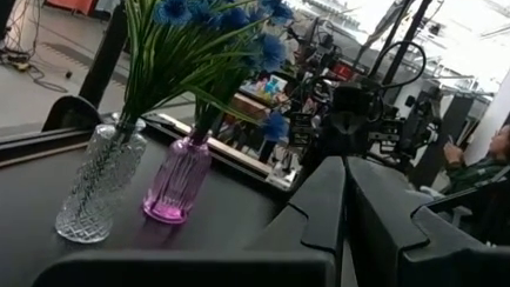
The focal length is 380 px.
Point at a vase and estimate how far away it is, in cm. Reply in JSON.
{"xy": [115, 149], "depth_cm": 38.6}
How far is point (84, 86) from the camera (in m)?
2.680
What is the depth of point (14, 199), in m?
0.404
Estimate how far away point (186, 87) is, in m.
0.398
